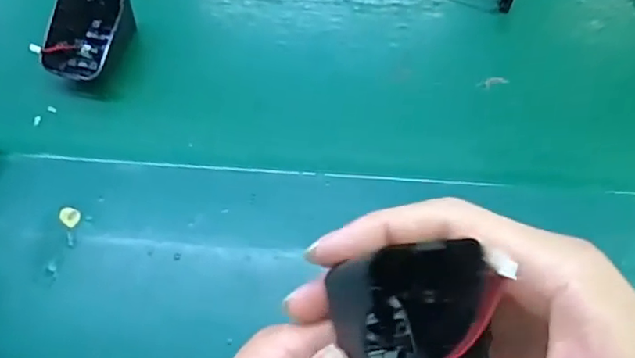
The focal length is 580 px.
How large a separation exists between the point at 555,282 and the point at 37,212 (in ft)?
0.984

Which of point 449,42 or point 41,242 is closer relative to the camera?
point 41,242

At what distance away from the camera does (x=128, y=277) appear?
0.334 m

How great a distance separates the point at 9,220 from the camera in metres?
0.349

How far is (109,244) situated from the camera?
1.119 ft

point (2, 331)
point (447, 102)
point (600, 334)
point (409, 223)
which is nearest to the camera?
point (600, 334)

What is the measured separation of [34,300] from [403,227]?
242 millimetres

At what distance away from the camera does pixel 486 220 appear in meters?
0.179

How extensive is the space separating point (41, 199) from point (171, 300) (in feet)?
0.337

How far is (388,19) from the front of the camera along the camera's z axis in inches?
16.43

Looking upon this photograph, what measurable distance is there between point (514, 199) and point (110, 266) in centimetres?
24.3

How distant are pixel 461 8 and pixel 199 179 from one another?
22.5 cm

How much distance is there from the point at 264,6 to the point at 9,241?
0.229 meters

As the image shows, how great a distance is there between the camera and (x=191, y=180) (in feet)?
1.147

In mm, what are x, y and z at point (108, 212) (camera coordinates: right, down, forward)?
(-124, 20, 350)

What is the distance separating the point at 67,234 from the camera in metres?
0.343

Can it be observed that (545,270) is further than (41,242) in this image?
No

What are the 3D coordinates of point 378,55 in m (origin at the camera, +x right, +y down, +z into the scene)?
(0.043, -0.085, 0.404)

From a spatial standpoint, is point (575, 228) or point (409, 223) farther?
point (575, 228)

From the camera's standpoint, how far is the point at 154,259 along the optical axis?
33.7cm

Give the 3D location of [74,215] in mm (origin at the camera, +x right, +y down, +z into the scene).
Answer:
(-144, 22, 351)

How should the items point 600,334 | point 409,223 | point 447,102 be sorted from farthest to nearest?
1. point 447,102
2. point 409,223
3. point 600,334

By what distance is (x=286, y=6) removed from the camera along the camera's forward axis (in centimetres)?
42.7
